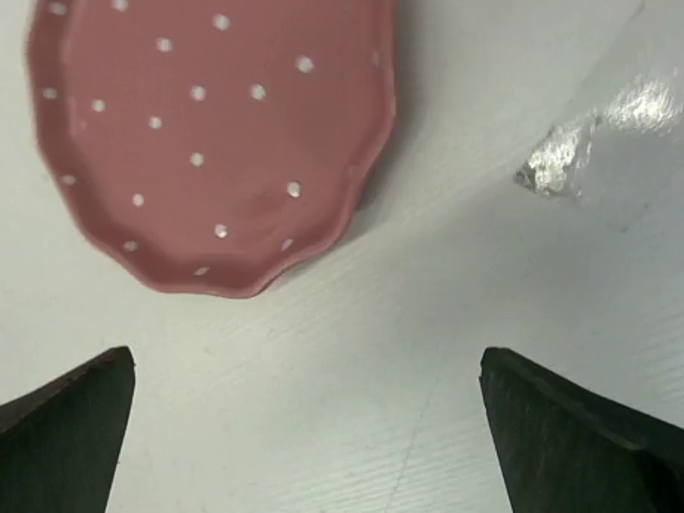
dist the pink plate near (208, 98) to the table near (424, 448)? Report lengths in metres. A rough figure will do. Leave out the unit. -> 0.18
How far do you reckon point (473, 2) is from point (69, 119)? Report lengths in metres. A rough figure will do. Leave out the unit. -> 0.20
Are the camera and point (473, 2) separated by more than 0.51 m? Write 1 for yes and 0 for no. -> 0
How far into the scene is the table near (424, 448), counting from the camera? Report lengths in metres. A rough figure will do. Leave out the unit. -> 0.26
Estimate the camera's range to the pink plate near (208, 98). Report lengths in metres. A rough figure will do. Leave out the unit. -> 0.26
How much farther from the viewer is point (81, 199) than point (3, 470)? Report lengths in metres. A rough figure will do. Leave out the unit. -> 0.21
